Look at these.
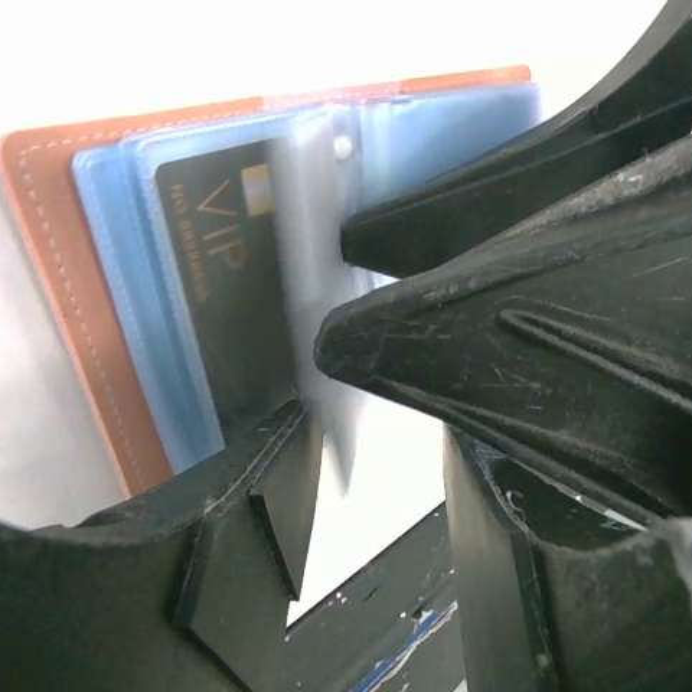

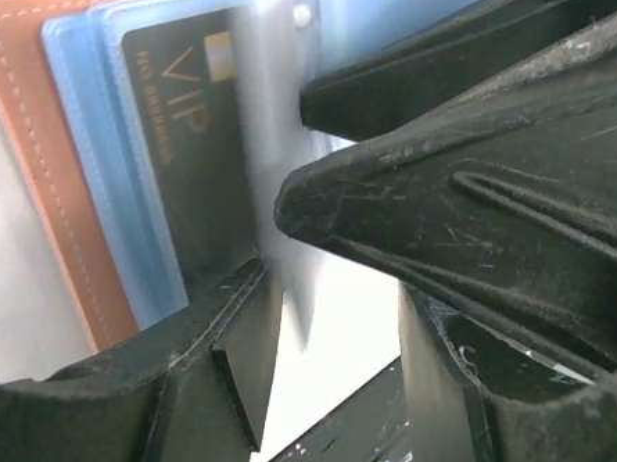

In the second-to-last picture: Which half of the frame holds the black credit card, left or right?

left

